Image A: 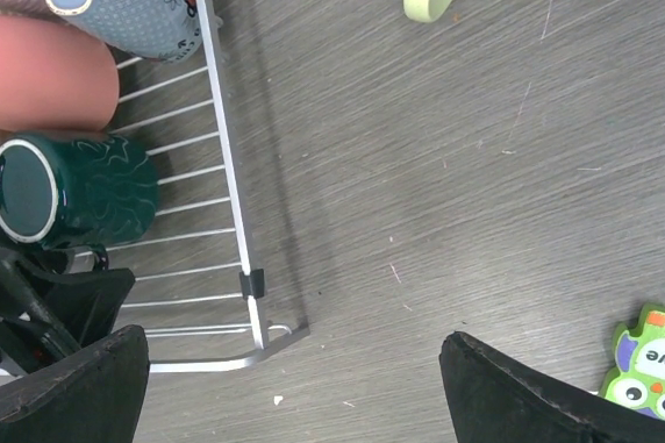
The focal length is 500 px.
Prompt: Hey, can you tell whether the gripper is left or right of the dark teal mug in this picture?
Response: Right.

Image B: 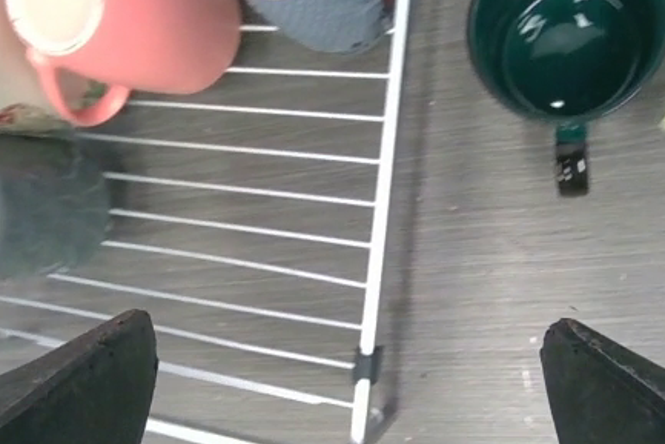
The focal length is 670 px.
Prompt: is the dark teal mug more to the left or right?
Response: Right.

